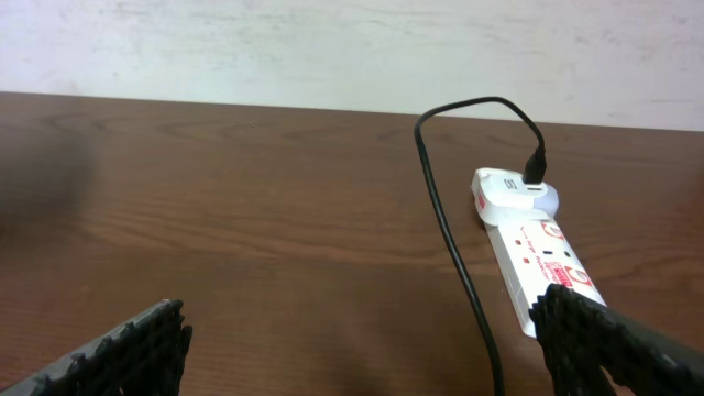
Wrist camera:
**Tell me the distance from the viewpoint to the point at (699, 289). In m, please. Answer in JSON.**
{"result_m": 0.309}

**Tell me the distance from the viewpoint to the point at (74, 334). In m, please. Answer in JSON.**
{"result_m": 0.262}

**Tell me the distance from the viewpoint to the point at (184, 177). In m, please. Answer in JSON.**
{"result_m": 0.433}

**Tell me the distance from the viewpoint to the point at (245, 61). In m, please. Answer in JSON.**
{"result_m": 0.571}

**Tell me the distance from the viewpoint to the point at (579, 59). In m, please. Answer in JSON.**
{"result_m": 0.532}

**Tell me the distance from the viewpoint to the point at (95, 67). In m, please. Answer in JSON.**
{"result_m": 0.593}

